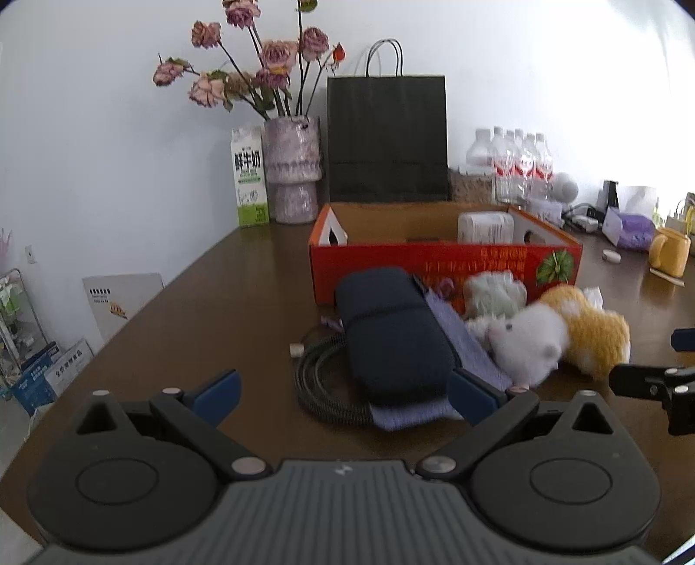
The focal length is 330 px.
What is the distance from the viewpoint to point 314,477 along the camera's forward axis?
0.055 m

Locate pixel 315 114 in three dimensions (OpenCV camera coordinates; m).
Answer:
(-0.068, -0.418, 0.686)

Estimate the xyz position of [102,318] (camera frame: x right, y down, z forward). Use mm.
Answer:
(-965, 110, 1030)

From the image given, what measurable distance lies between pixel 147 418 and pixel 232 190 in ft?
2.681

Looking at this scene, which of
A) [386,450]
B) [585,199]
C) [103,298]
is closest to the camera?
[386,450]

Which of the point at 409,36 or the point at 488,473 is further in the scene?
the point at 409,36

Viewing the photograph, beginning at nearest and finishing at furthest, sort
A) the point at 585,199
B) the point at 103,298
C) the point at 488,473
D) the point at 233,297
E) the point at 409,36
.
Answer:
the point at 488,473 < the point at 233,297 < the point at 409,36 < the point at 585,199 < the point at 103,298

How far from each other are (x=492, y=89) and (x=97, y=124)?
3.831 ft

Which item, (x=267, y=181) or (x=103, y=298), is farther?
(x=103, y=298)

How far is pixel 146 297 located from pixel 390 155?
0.899 m

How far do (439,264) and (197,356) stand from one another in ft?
0.859

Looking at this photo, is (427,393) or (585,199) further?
(585,199)

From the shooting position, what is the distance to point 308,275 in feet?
1.466

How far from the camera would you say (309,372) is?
0.810ft

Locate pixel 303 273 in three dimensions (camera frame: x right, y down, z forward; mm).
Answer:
(-58, -26, 456)

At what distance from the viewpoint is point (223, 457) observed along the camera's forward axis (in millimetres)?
60

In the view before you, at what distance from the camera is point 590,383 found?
0.695ft

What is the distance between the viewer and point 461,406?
117 mm

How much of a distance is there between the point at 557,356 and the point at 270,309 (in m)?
0.294

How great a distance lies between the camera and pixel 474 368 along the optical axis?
217 mm

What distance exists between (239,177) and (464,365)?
0.648 meters

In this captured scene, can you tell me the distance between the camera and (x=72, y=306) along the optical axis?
1024mm

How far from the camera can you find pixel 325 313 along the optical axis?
1.151ft
